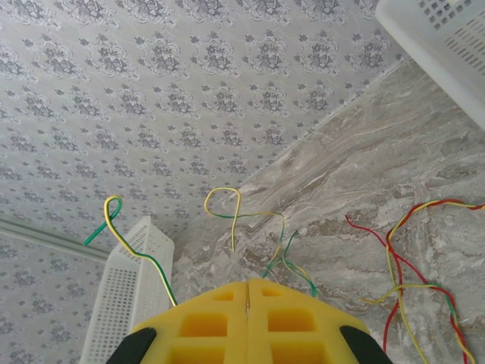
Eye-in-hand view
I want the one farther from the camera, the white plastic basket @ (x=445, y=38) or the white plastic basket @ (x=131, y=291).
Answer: the white plastic basket @ (x=131, y=291)
